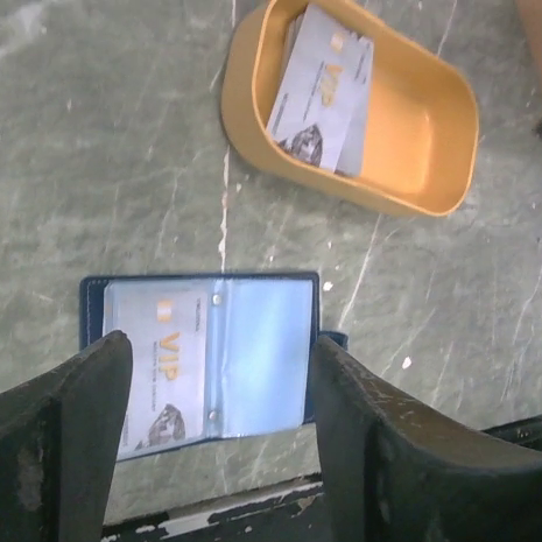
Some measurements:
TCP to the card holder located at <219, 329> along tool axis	8.5 centimeters
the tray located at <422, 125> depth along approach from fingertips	25.4 centimeters
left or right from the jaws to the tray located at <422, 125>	Right
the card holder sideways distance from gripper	0.7 centimeters to the left
